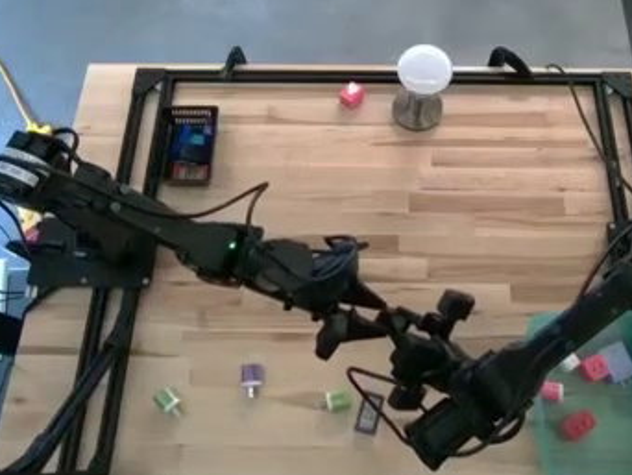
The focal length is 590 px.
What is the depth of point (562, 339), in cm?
65.4
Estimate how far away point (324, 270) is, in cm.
77.5
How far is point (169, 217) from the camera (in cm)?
72.5
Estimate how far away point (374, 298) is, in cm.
85.6
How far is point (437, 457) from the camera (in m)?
0.68
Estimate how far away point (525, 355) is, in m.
0.66
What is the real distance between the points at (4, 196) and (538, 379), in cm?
63.4
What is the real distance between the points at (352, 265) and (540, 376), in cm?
26.4
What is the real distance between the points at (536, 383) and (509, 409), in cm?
4.3
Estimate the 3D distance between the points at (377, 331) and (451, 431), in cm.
17.0
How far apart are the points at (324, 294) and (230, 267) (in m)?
0.13
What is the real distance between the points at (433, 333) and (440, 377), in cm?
6.1
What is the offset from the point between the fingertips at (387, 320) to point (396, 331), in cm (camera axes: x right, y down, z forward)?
1.4, 2.2, 2.1
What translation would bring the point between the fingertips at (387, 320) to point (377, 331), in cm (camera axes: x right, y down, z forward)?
-1.4, 0.7, -3.4
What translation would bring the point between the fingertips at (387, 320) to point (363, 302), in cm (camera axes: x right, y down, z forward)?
-3.5, -2.2, 2.1
